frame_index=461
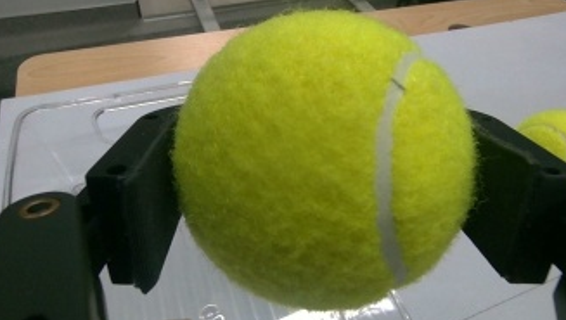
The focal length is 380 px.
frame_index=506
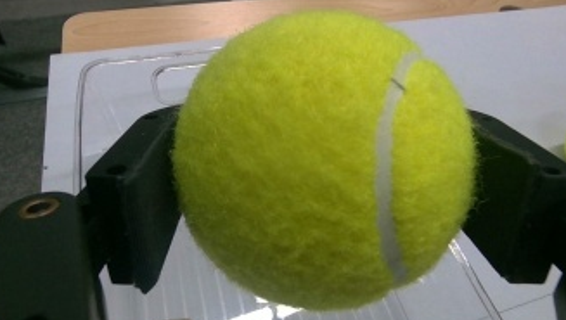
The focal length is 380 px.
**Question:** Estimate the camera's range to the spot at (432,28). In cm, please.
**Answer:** 41.6 centimeters

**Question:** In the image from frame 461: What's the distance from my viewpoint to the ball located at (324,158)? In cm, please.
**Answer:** 6.7 centimeters

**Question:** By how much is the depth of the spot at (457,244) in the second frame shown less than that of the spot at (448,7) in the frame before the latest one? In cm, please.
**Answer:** 32.1 centimeters

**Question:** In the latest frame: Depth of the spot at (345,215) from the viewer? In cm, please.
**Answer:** 6.8 centimeters

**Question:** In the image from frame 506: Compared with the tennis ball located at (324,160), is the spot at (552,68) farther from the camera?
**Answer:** yes

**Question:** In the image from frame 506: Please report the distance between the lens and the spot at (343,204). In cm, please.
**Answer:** 6.7 centimeters

